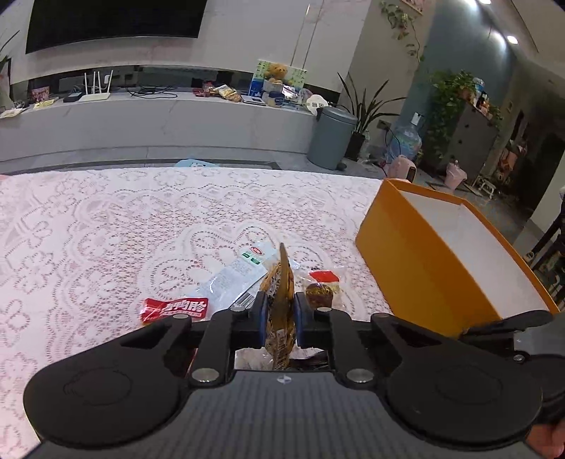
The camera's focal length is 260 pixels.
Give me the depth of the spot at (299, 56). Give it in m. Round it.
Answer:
1.53
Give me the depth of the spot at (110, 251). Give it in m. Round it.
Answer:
0.26
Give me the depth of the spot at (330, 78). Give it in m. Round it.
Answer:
1.70
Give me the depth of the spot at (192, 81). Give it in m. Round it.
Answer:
1.46
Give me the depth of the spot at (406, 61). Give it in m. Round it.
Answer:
1.74
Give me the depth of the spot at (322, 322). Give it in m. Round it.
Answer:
0.11
